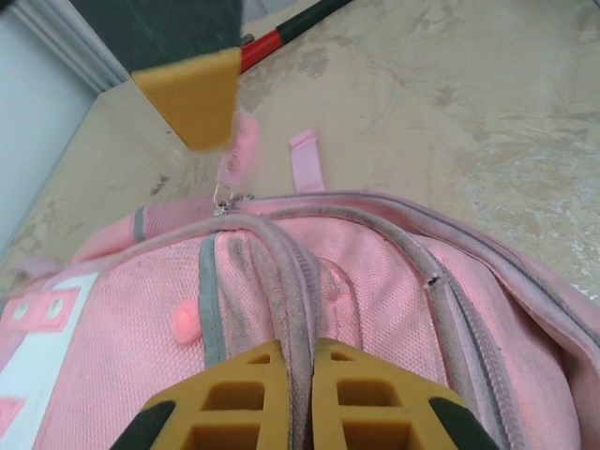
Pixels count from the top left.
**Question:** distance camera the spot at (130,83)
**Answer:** 26 inches

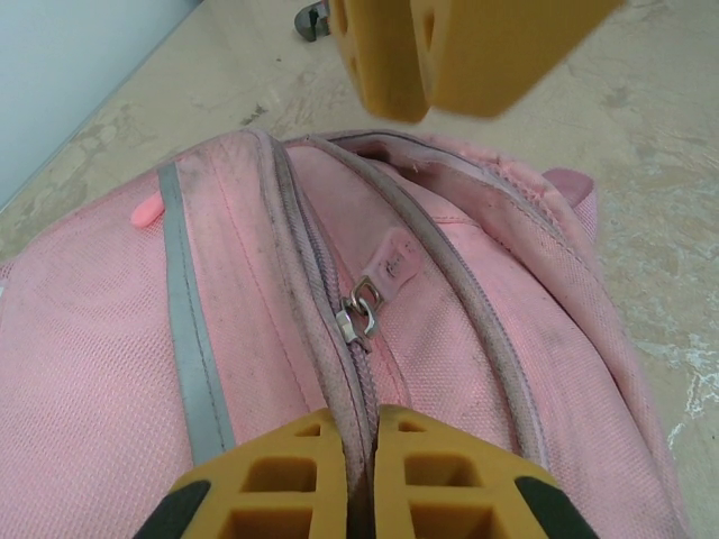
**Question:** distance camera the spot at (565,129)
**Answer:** 12 inches

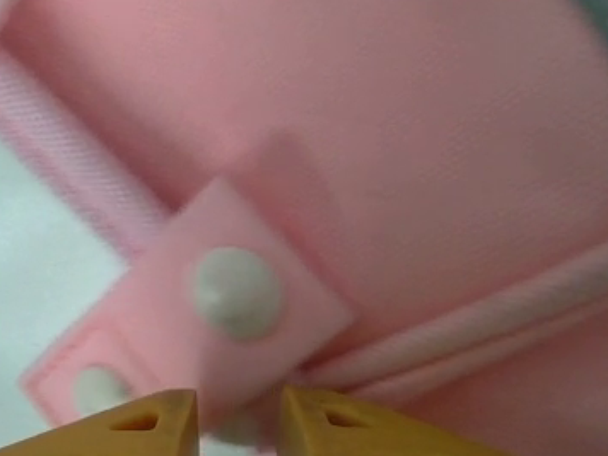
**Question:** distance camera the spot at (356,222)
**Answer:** 3 inches

